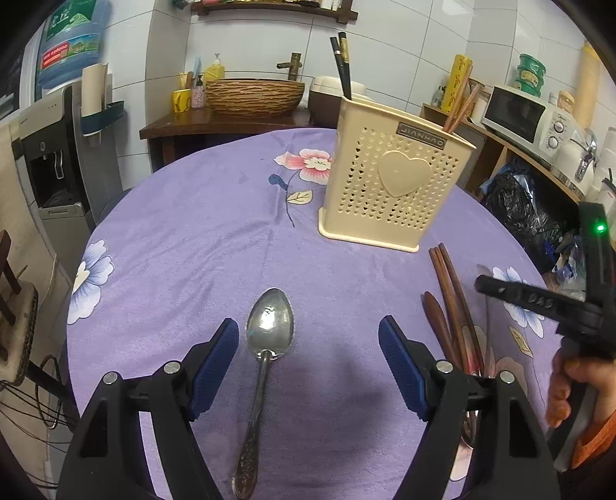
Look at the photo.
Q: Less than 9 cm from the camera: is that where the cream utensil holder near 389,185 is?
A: nope
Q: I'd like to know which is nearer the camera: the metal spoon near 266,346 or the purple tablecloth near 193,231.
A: The nearer one is the metal spoon.
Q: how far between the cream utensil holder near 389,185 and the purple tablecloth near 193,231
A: ~21.5 cm
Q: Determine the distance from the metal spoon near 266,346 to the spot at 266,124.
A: Around 70.0 cm.
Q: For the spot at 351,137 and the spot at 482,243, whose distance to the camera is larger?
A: The spot at 482,243 is the farther one.
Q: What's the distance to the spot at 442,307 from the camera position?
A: Maybe 22.3 cm.
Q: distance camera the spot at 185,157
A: Looks like 37.7 cm.
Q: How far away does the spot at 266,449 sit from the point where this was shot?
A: The camera is 11.3 cm from the spot at 266,449.
